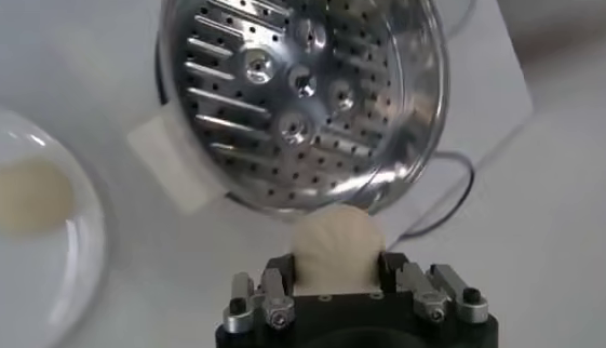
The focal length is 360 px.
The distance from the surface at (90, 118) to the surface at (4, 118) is 0.079 meters.
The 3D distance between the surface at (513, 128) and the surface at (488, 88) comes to 0.100 meters.
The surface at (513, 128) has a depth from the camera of 0.735 meters.
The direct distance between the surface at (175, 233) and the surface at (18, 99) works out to 0.232 meters.
